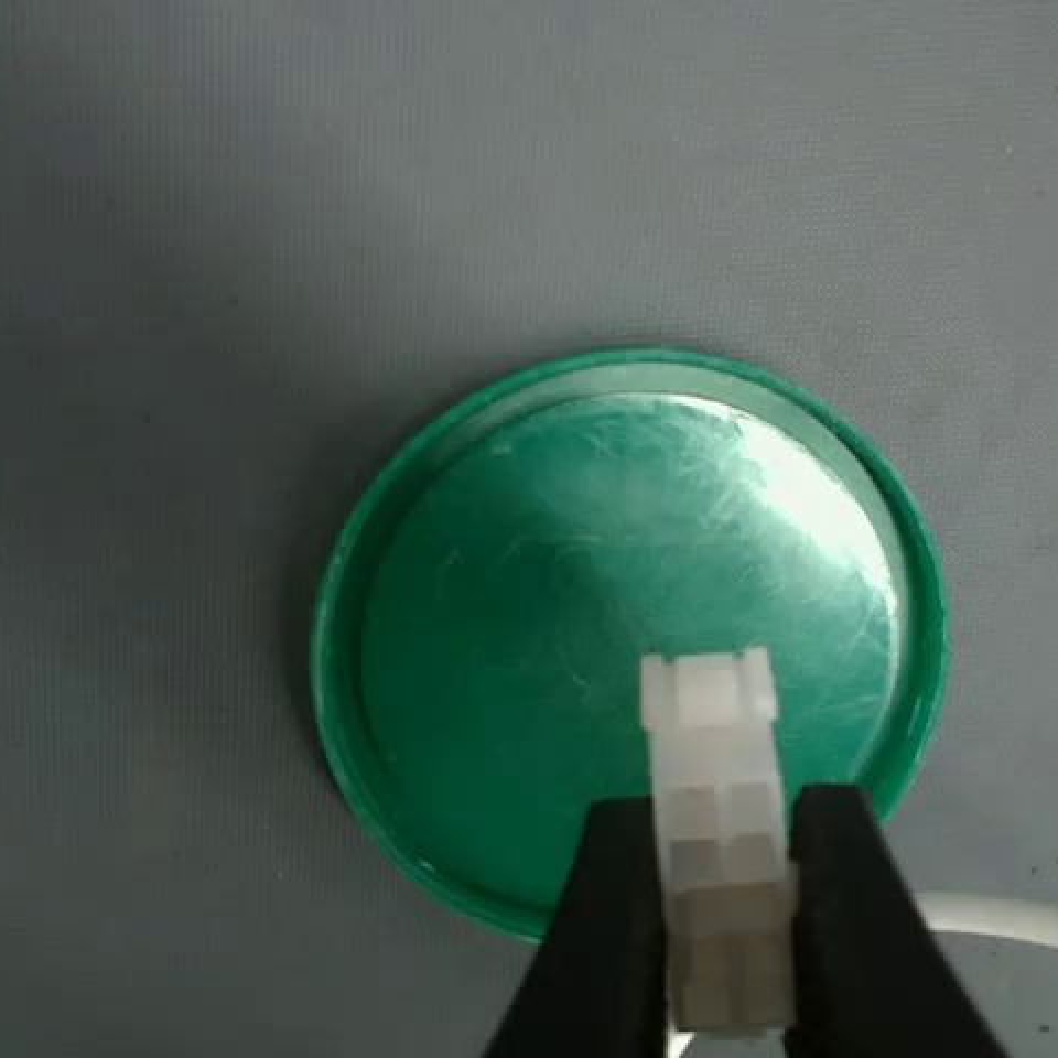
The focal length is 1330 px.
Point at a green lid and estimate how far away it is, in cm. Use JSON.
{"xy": [616, 594], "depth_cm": 17.7}
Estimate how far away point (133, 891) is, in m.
0.188
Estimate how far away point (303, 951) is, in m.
0.193
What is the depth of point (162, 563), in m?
0.175
